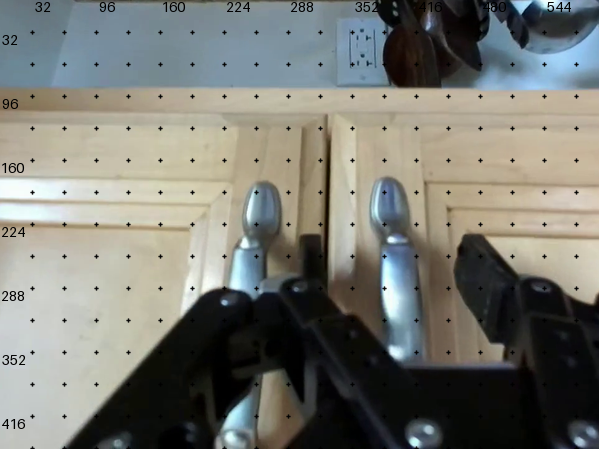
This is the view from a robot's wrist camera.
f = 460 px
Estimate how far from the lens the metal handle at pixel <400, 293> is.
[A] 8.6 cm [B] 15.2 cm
[B] 15.2 cm
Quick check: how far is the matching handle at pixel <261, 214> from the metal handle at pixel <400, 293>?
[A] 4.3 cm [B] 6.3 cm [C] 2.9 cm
[B] 6.3 cm
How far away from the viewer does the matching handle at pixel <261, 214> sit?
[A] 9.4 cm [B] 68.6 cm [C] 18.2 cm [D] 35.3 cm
[C] 18.2 cm
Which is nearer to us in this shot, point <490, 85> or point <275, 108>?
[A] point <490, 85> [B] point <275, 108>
[B] point <275, 108>
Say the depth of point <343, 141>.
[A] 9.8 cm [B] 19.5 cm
[B] 19.5 cm
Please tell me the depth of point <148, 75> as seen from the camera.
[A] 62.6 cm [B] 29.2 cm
[A] 62.6 cm
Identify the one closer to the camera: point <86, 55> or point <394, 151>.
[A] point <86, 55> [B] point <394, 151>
[B] point <394, 151>
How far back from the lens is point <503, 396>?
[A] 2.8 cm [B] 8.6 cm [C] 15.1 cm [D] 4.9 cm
[B] 8.6 cm
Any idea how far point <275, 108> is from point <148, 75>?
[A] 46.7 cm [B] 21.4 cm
[A] 46.7 cm
